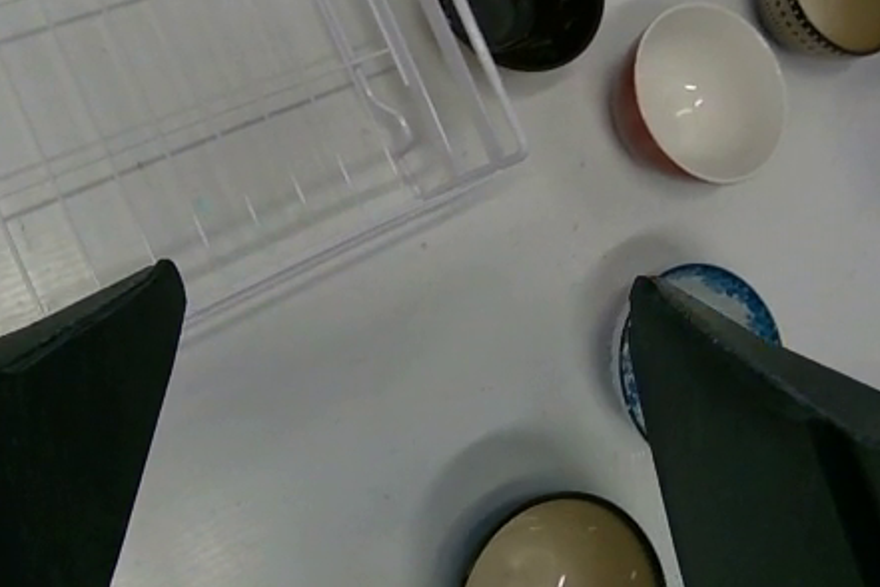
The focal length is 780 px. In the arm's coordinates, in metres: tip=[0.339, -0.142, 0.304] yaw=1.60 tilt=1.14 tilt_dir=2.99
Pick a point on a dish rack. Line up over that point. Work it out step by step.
Dish rack: at (124, 26)
Going straight down, the gripper lands at: (228, 343)
Error right in the image ≈ -0.067 m
Error up in the image ≈ 0.167 m
Image right, in the arm's axes = (cos(yaw), sin(yaw)) = (cos(1.60), sin(1.60)) = (-0.029, 1.000)
Image up, in the arm's axes = (-sin(yaw), cos(yaw)) = (-1.000, -0.029)
Move = error right × image right + error up × image up = -0.067 × (-0.029, 1.000) + 0.167 × (-1.000, -0.029) = (-0.165, -0.072) m
Target = tip + move = (0.339, -0.142) + (-0.165, -0.072) = (0.174, -0.214) m
Distance to move = √((-0.165)² + (-0.072)²) = 0.180 m
Lined up before moving (within 0.02 m)? 0.180 ≥ 0.02, so no
